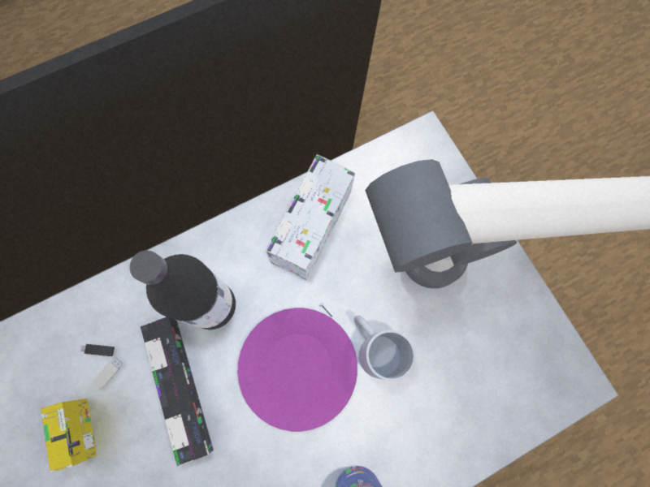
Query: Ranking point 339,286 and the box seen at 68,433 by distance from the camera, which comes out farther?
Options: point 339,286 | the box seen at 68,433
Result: point 339,286
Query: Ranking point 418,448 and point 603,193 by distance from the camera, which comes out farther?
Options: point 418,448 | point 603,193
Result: point 418,448
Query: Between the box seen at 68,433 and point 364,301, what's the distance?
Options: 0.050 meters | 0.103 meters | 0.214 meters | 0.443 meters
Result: 0.443 meters
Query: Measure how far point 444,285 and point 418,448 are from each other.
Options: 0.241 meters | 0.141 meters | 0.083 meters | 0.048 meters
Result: 0.241 meters
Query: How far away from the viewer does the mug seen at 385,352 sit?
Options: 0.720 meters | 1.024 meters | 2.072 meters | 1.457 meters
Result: 0.720 meters
